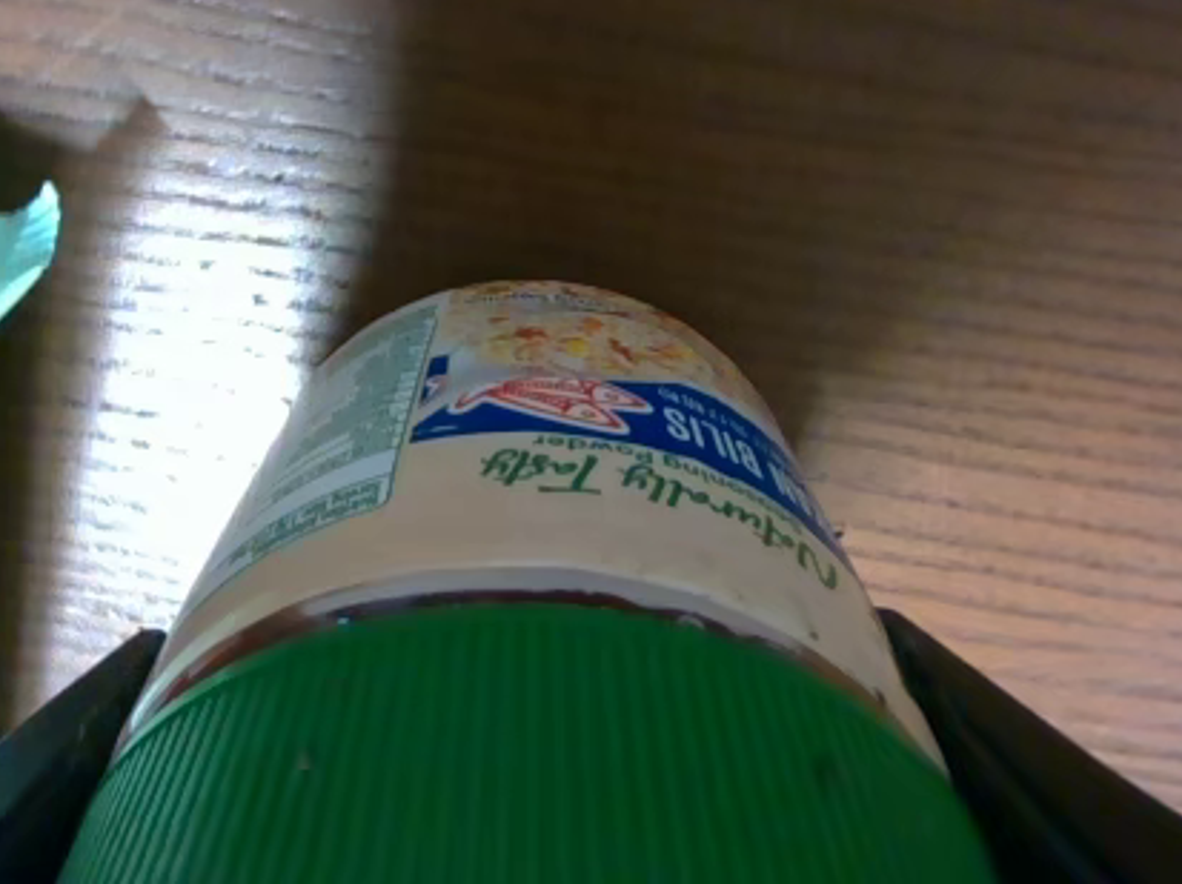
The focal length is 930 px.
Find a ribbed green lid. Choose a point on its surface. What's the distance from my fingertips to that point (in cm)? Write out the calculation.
Where the fingertips would meet: pixel (499, 706), depth ≈ 9.5 cm
Ribbed green lid: pixel (467, 742), depth ≈ 5.3 cm
Ahead = object depth - fingertip depth = 5.3 - 9.5 = -4.2 cm
Right of the fingertips ≈ -0.2 cm
Down from the fingertips ≈ -1.3 cm
Straight-line distance = √(ahead² + right² + down²) = √((-4.2)² + (-0.2)² + (-1.3)²) = 4.4 cm
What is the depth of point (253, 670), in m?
0.06
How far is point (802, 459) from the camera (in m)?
0.12
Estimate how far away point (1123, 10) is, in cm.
9.6
